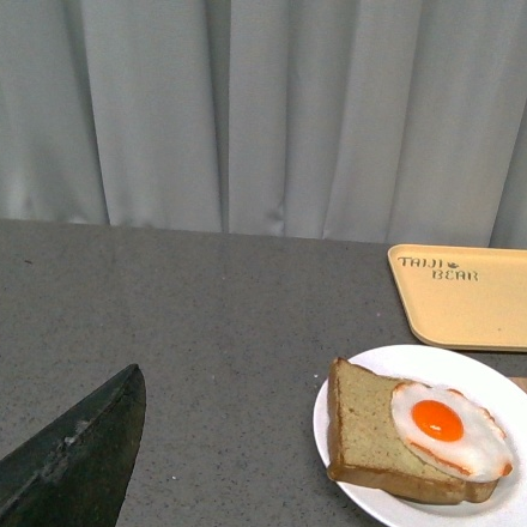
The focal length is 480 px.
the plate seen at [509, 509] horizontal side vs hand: right
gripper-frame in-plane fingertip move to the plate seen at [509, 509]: right 14.6 centimetres, down 24.4 centimetres
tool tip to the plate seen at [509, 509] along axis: 14.3 centimetres
